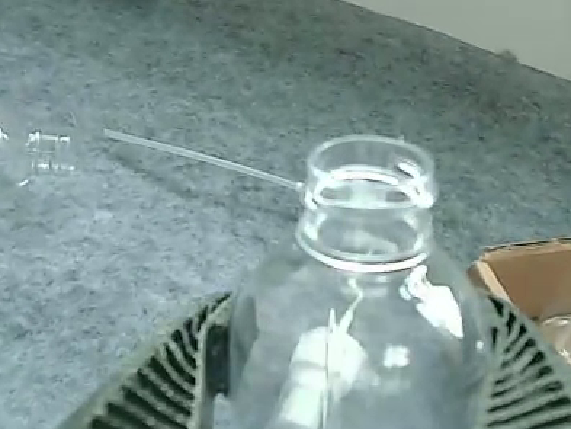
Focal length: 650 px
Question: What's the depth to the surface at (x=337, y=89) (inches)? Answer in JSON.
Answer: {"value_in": 14.2}

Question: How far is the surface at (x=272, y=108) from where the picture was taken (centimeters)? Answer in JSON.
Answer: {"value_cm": 33.9}

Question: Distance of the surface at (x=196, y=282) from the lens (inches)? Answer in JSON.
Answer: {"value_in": 9.8}

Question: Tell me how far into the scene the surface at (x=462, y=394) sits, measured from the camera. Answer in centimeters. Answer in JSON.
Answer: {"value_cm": 10.2}

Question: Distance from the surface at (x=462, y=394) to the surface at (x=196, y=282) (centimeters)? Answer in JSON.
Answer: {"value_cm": 15.9}

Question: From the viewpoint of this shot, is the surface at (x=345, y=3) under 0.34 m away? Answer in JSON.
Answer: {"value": false}

